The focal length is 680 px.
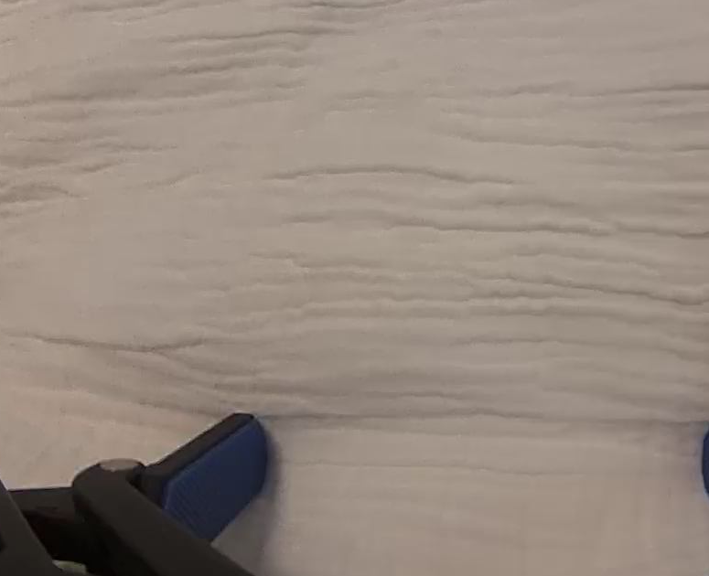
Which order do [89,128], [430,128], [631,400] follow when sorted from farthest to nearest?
[89,128] → [430,128] → [631,400]

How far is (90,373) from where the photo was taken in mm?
169

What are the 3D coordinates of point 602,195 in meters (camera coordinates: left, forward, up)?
(-0.056, 0.148, 0.021)

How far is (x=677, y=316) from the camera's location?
13.8 centimetres

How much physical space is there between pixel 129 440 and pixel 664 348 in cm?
12.7

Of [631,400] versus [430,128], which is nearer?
[631,400]

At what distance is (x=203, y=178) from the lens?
0.180 m

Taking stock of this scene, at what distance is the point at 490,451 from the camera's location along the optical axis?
0.471 ft

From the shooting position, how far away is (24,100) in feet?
0.686

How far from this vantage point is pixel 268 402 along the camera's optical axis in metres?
0.157

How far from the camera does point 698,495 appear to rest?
129 millimetres

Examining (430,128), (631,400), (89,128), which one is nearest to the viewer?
(631,400)

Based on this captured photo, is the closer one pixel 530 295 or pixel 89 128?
pixel 530 295

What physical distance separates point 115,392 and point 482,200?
10.2 centimetres

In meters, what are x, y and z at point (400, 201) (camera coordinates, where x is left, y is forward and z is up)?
(-0.010, 0.160, 0.020)

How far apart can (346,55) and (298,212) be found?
1.89 inches

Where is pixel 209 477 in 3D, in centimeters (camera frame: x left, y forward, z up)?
(2.6, 11.6, -3.3)

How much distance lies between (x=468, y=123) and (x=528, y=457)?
8.0 centimetres

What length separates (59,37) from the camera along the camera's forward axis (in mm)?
215

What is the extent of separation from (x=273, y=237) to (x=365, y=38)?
6.1 centimetres

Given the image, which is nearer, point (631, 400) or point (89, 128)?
point (631, 400)

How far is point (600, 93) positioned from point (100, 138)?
0.471ft

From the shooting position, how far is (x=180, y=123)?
0.190 meters
